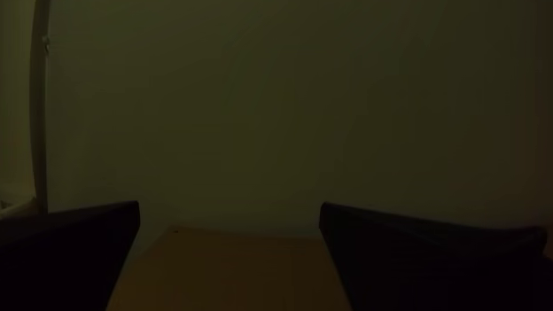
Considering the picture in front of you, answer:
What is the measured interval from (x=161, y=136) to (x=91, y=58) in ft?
0.807

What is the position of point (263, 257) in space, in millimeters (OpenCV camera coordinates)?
(-18, 173, 499)

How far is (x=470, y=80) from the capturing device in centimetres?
54.7

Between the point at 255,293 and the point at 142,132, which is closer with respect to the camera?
the point at 255,293

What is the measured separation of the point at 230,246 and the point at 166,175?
20.2 cm

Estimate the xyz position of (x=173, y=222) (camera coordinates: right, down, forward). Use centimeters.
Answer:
(-21.5, 14.6, 61.5)

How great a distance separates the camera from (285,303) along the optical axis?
37.4 centimetres

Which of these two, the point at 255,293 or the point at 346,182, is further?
the point at 346,182

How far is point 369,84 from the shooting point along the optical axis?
1.827 feet

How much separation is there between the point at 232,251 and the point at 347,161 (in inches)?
10.63

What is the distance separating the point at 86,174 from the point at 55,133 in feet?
0.439

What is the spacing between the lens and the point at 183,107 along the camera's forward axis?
22.56 inches

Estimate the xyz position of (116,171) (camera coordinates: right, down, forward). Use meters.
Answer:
(-0.343, 0.040, 0.601)

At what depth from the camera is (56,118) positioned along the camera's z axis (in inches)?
23.03

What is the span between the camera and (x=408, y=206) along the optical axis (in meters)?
0.595

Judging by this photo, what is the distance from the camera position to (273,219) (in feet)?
1.988

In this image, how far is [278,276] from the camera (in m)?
0.442

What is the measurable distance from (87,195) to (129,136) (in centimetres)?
19.3

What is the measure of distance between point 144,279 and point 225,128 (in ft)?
1.036

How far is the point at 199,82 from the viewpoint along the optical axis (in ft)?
1.850
